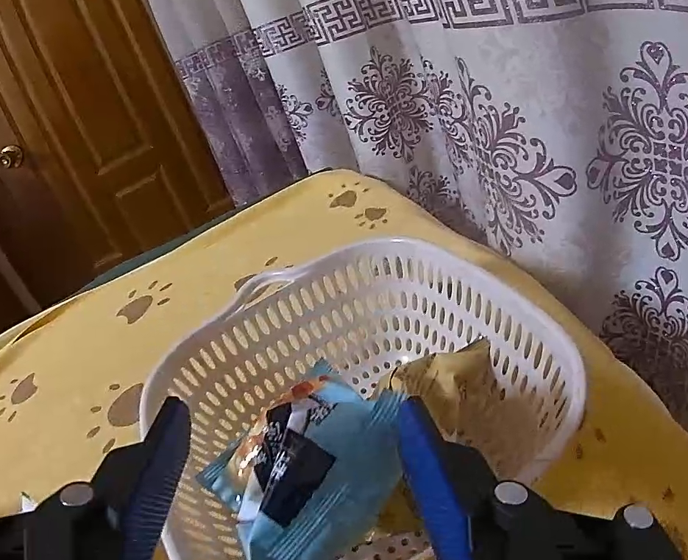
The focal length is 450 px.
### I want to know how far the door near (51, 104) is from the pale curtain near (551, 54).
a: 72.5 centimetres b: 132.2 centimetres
b: 132.2 centimetres

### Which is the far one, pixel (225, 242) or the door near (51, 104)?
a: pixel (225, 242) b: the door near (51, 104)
b: the door near (51, 104)

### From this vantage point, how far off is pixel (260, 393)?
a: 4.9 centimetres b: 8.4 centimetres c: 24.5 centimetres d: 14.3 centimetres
c: 24.5 centimetres

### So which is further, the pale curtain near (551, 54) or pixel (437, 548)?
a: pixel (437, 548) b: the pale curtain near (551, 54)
b: the pale curtain near (551, 54)

